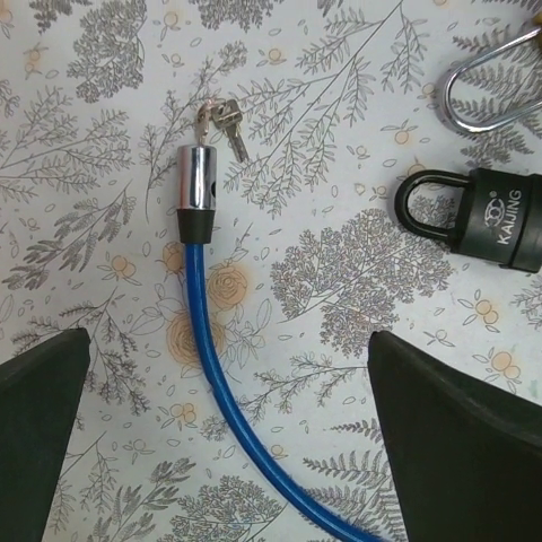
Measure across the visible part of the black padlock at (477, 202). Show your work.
True size: about 5.0 cm
Opposite edges: (466, 254), (484, 170)
Size in the image = sqrt((484 - 466)^2 + (254 - 170)^2) = 86 px
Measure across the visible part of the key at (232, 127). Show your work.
True size: about 4.1 cm
Opposite edges: (221, 102), (247, 160)
Size in the image = sqrt((247 - 221)^2 + (160 - 102)^2) = 64 px
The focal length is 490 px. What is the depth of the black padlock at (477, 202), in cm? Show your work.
Distance = focal length * true size / size in the image = 490 * 5.0 / 86 = 28.5 cm
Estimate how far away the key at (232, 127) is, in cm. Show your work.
Distance = focal length * true size / size in the image = 490 * 4.1 / 64 = 31.4 cm
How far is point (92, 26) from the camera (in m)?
0.320
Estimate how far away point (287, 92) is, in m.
0.311
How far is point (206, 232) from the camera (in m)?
0.303
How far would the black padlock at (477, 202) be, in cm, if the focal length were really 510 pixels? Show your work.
Distance = focal length * true size / size in the image = 510 * 5.0 / 86 = 29.7 cm
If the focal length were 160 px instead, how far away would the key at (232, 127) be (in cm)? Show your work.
Distance = focal length * true size / size in the image = 160 * 4.1 / 64 = 10.2 cm
